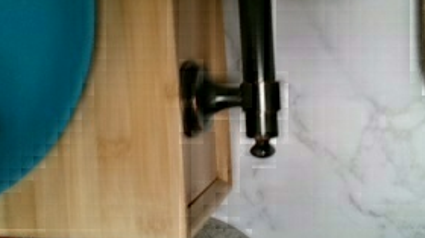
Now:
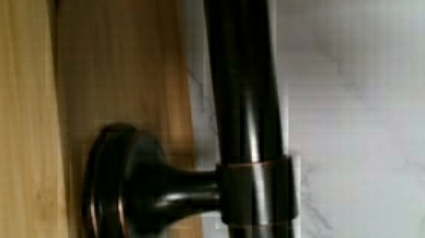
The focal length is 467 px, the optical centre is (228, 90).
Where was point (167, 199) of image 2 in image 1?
[215, 100]
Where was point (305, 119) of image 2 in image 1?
[297, 65]
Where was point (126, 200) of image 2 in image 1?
[197, 97]
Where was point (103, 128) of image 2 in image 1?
[183, 63]
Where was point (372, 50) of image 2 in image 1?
[341, 24]
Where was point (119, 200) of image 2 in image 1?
[193, 97]
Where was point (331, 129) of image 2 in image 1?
[312, 72]
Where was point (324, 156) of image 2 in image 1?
[306, 88]
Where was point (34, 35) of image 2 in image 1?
[163, 16]
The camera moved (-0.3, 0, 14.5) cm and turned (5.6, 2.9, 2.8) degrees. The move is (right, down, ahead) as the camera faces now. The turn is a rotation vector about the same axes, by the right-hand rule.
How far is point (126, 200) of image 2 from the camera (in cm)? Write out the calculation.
Same point in image 1: (197, 97)
Lens distortion: small
Without the rotation = (197, 97) rotated by (-5.6, -2.9, -2.8) degrees = (174, 145)
Shift in y = 145 - 200 = -55 px
Pixels from centre = 145 - 90 = 55 px
Depth = (focal length * move down - pixels from centre * move ahead) / shift = (467 * 0 - 55 * 14.5) / (-55) = (0 - 797.5) / (-55) = -797.5 / (-55) = 14.5 cm
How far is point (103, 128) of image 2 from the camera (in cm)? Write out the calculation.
Same point in image 1: (183, 63)
Lens distortion: small
Without the rotation = (183, 63) rotated by (-5.6, -2.9, -2.8) degrees = (159, 111)
Shift in x = 159 - 103 = 56 px
Pixels from centre = 159 - 228 = -69 px
Depth = (focal length * move right - pixels from centre * move ahead) / shift = (467 * (-0.3) - (-69) * 14.5) / 56 = (-140.1 - (-1000.5)) / 56 = 860.4 / 56 = 15.4 cm
